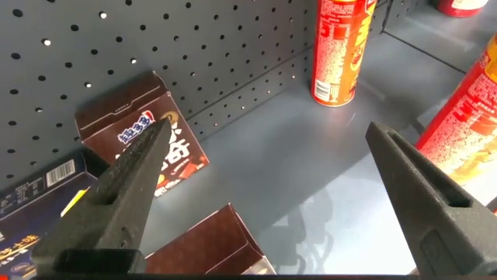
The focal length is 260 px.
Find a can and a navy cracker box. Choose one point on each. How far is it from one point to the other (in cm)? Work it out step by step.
Can: pixel (344, 15), depth ≈ 27.1 cm
Navy cracker box: pixel (39, 199), depth ≈ 25.3 cm
Offset across the image ≈ 36.4 cm
Depth offset = 27.1 - 25.3 = 1.8 cm
Straight-line distance = √(offset across the image² + depth offset²) = √(36.4² + 1.8²) = 36.4 cm
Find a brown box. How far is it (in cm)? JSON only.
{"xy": [116, 117], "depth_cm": 23.8}
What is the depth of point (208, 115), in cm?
36.5
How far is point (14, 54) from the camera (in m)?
0.205
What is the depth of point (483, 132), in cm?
21.4
